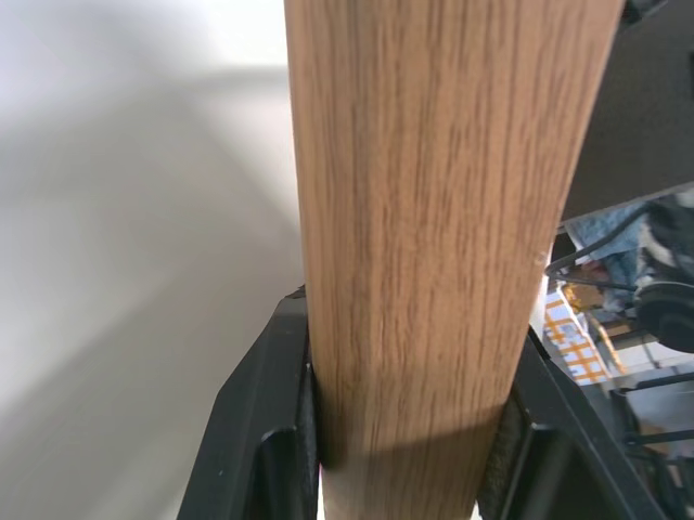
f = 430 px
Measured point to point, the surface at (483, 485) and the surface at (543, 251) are 0.041 m apart.
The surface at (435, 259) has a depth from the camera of 0.051 m.
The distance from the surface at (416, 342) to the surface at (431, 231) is 0.015 m.
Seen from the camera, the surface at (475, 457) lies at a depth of 0.065 m.
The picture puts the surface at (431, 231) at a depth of 0.050 m.
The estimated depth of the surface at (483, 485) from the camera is 0.069 m.
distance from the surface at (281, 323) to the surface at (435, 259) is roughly 0.032 m
